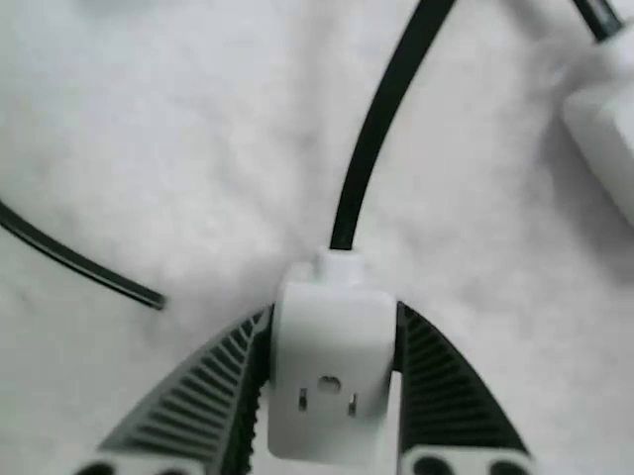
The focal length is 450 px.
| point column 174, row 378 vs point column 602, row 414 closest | point column 174, row 378 |
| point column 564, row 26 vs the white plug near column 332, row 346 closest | point column 564, row 26 |
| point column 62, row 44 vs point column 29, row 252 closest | point column 62, row 44 |
